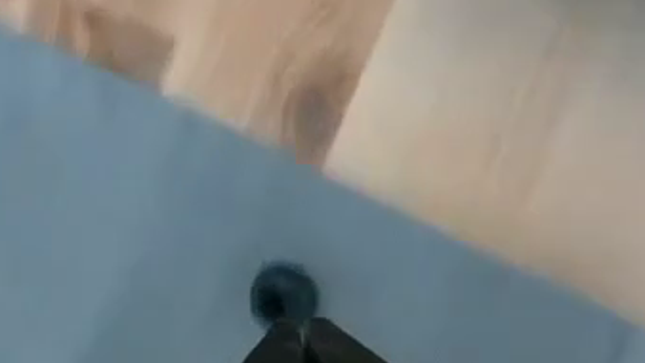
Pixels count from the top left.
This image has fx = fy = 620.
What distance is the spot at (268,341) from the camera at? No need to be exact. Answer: 9 cm
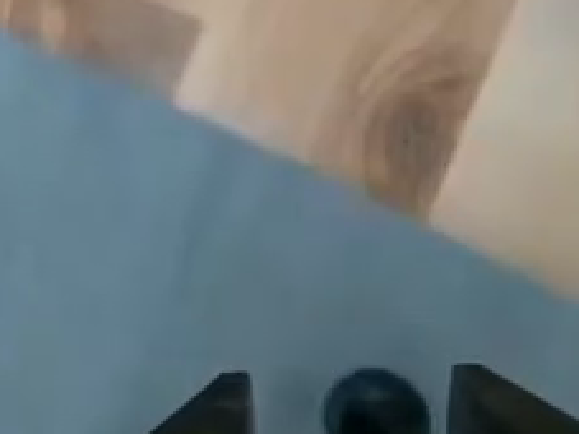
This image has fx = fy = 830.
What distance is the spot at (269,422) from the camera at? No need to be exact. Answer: 13 cm
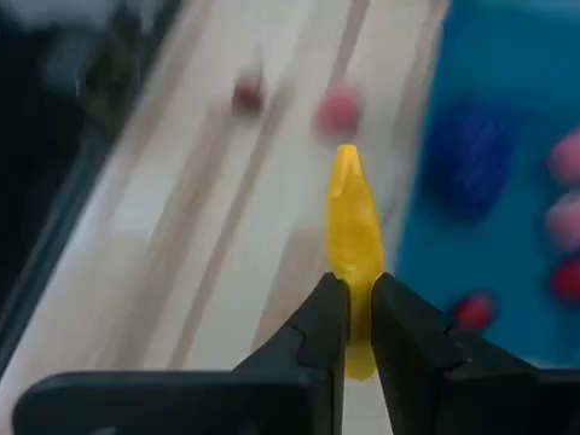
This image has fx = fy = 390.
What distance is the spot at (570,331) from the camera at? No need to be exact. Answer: 20 cm
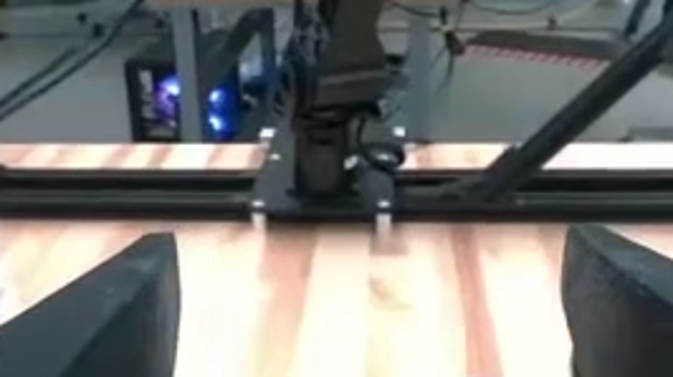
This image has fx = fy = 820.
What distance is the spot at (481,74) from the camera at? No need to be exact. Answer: 365 cm
